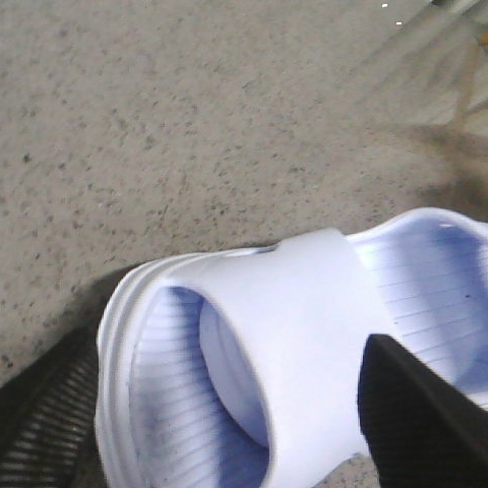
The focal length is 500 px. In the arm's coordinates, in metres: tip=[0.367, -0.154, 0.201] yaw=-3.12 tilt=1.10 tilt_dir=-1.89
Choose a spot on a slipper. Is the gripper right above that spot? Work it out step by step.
Slipper: at (230, 350)
Spot straight below the gripper: (137, 414)
Gap right in the picture ~ 0.032 m
Gap up in the picture ~ 0.026 m
Picture right, in the arm's axes = (cos(yaw), sin(yaw)) = (cos(-3.12), sin(-3.12)) = (-1.000, -0.022)
Picture up, in the arm's axes = (-sin(yaw), cos(yaw)) = (0.022, -1.000)
Move = gap right * picture right + gap up * picture up = 0.032 * (-1.000, -0.022) + 0.026 * (0.022, -1.000) = (-0.031, -0.027) m
New position = tip + move = (0.367, -0.154) + (-0.031, -0.027) = (0.336, -0.181) m
Length of the move = sqrt((-0.031)**2 + (-0.027)**2) = 0.041 m
Lined up (within 0.02 m)? 0.041 >= 0.02, so no
